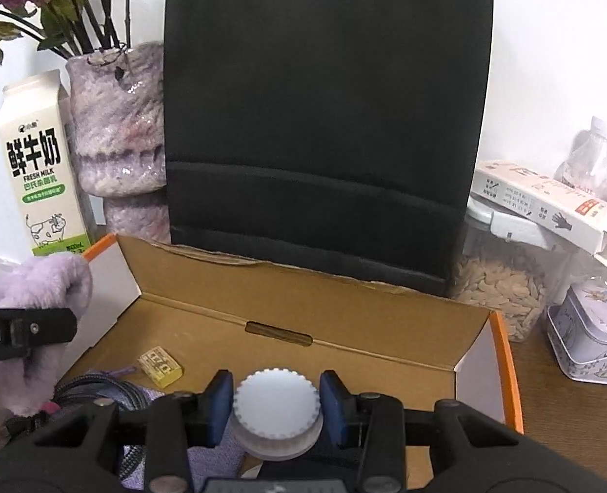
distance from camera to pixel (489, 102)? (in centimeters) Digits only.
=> 30.7
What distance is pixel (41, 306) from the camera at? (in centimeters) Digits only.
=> 13.9
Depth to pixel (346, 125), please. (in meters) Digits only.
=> 0.250
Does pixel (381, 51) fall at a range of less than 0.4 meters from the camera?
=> yes
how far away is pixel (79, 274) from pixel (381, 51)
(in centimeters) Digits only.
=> 23.3
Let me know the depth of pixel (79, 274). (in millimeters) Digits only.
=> 174
